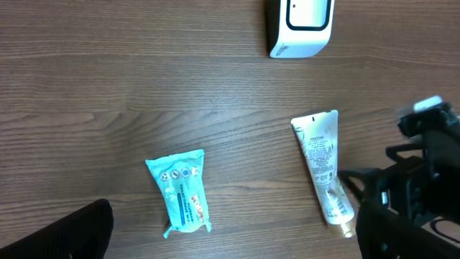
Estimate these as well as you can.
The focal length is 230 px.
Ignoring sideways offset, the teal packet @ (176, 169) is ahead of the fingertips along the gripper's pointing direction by 21.7 centimeters.
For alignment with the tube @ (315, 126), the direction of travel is right.
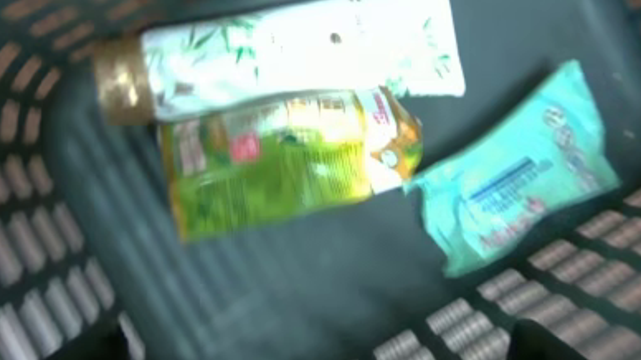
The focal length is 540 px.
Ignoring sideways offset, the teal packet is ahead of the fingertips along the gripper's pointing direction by 21.9 centimeters.
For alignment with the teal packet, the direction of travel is right.
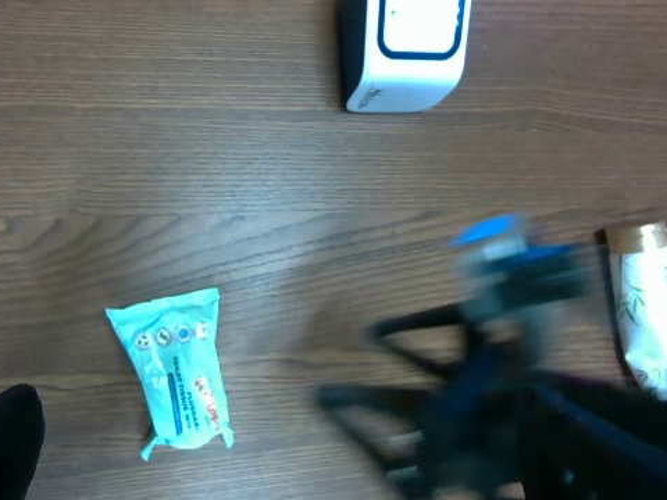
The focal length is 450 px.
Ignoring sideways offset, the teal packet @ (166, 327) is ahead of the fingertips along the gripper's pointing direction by 21.8 centimeters.
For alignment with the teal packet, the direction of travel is left.
